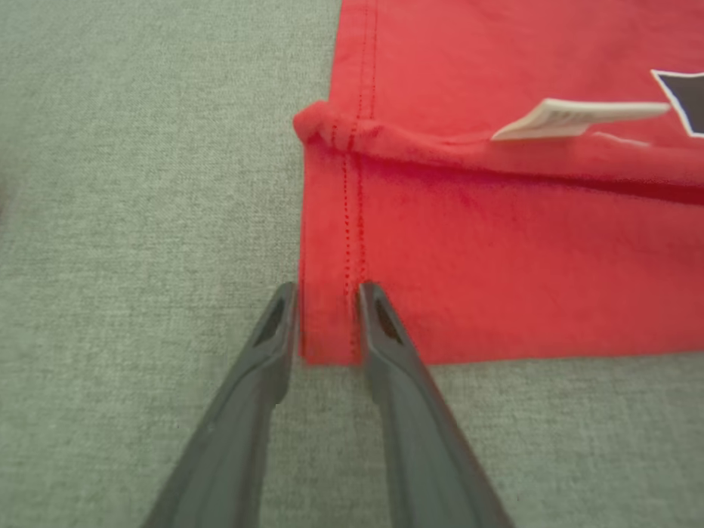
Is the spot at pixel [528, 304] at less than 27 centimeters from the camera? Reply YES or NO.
YES.
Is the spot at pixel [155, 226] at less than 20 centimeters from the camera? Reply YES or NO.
YES.
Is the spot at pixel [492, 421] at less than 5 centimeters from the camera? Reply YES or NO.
NO.
